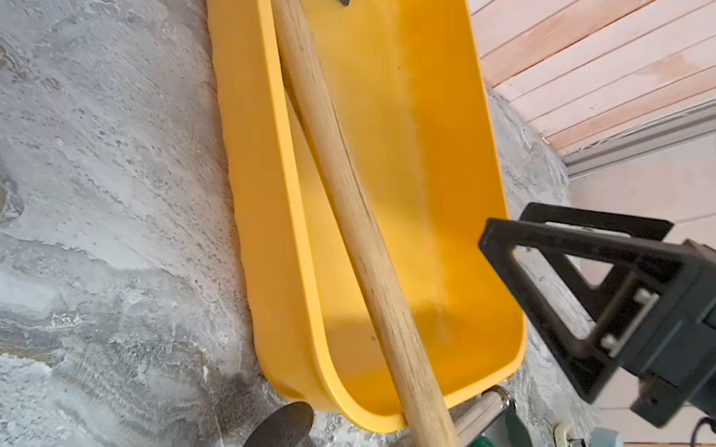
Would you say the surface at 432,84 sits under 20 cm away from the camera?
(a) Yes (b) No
(b)
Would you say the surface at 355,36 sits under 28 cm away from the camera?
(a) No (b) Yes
(a)
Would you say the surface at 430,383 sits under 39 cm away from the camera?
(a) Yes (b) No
(a)
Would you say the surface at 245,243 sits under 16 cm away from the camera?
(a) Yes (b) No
(b)
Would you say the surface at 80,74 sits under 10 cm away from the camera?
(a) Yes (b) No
(b)
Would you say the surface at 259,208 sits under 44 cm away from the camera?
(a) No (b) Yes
(b)
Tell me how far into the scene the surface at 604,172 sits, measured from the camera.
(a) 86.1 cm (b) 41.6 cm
(a)
